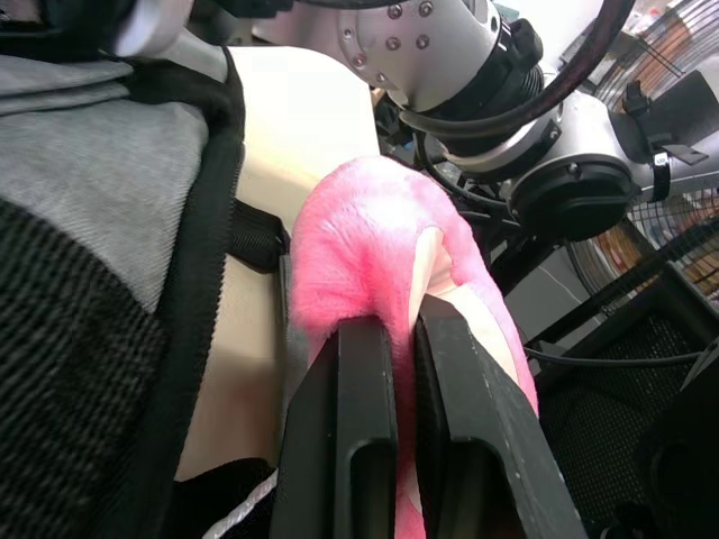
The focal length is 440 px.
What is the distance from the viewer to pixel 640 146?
24.2 centimetres

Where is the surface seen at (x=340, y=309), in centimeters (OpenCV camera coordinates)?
(-0.3, 0.8, 8.0)

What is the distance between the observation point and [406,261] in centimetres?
8.1

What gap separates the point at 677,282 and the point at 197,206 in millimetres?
591

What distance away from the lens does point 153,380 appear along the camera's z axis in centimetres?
8.5

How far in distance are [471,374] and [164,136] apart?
11.5cm

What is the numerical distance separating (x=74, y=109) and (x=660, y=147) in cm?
27.4

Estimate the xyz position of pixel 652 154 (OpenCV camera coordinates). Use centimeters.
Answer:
(16.4, -6.3, 24.2)

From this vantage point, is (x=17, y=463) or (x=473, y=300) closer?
(x=17, y=463)

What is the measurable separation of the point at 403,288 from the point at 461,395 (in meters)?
0.023

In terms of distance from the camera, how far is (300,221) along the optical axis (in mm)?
93

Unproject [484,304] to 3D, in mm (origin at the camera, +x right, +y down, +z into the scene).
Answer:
(33, 10, 113)

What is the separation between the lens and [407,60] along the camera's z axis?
18.8 centimetres

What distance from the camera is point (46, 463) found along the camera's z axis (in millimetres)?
67

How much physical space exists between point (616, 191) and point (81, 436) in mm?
248

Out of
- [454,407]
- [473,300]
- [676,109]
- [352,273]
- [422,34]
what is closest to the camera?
[454,407]

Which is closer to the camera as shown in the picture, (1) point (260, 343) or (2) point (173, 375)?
(2) point (173, 375)

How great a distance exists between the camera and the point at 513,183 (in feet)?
0.786

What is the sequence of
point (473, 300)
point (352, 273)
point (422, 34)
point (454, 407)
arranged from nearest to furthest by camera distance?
point (454, 407), point (352, 273), point (473, 300), point (422, 34)

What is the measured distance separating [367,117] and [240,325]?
0.304 metres

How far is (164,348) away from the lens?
88mm

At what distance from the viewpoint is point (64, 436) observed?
0.069 meters
